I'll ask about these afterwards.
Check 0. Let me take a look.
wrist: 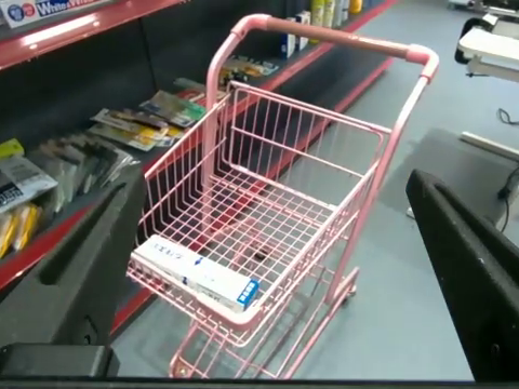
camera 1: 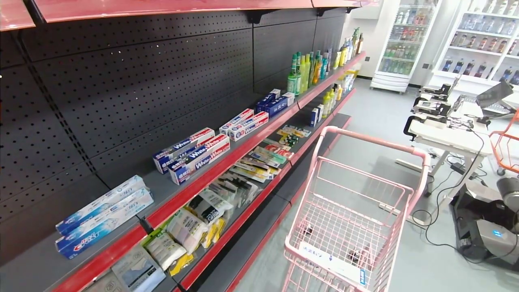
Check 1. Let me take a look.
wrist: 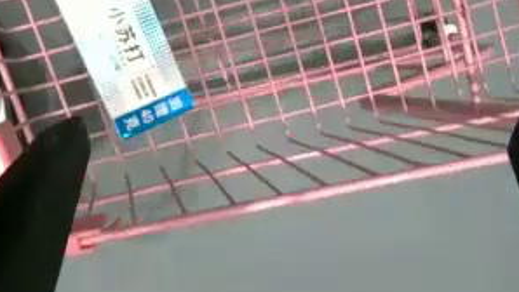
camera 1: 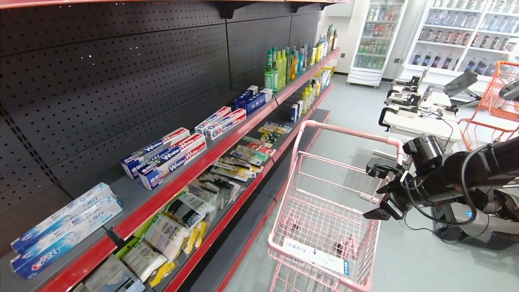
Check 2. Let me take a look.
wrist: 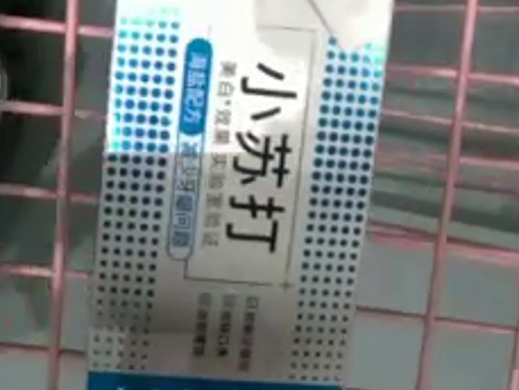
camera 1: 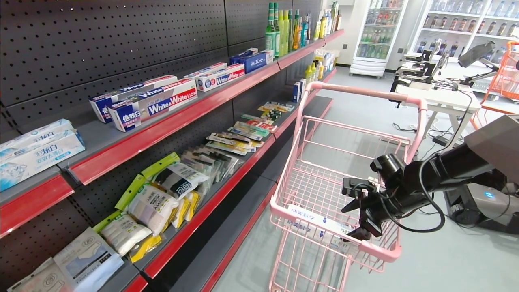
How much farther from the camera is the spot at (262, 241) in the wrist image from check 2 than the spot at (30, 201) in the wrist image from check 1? 0.071m
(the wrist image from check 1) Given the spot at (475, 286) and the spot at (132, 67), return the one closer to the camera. The spot at (132, 67)
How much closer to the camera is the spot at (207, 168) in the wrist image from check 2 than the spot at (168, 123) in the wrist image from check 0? 0.976m
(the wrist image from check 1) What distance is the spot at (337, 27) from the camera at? 1.037m
